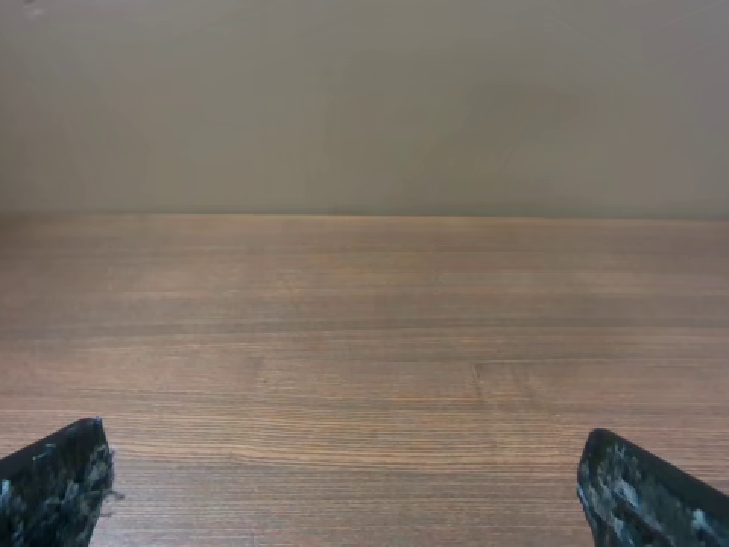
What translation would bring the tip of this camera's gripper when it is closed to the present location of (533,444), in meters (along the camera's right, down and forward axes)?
(0.110, 0.074, 0.217)

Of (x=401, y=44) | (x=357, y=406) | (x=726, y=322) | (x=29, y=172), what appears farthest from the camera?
(x=29, y=172)

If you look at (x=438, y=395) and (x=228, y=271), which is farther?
(x=228, y=271)

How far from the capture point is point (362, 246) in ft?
1.803

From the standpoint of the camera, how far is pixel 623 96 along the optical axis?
1.847 feet

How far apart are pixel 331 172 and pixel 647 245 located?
37.5 cm

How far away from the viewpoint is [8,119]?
23.08 inches

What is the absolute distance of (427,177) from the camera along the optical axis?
24.20 inches

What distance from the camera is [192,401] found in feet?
1.117

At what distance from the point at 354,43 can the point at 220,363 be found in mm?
376

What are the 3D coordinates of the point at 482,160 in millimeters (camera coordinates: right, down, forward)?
(143, -138, 603)

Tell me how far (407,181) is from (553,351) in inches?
11.88

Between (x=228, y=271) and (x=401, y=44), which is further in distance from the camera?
(x=401, y=44)

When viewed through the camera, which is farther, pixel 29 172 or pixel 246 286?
pixel 29 172

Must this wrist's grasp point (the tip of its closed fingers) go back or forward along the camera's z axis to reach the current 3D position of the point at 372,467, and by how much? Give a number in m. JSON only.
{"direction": "forward", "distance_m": 0.200}

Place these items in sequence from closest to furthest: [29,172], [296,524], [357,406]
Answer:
1. [296,524]
2. [357,406]
3. [29,172]

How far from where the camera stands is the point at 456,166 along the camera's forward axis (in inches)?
23.92

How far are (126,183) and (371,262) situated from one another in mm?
346

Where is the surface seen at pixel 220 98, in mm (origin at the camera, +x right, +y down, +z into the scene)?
(-169, -206, 573)

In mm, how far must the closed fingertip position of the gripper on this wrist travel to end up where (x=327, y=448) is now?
225

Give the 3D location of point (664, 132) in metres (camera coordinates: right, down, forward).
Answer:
(0.351, -0.165, 0.582)

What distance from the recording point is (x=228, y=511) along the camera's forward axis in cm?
26.8

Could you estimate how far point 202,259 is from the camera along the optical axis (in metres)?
0.526

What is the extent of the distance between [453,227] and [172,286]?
0.327m

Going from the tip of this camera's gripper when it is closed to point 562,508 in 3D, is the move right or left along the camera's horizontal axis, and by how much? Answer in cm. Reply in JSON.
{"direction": "right", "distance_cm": 11.3}

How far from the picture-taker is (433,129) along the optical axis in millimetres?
586

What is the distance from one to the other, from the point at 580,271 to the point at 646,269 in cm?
6.7
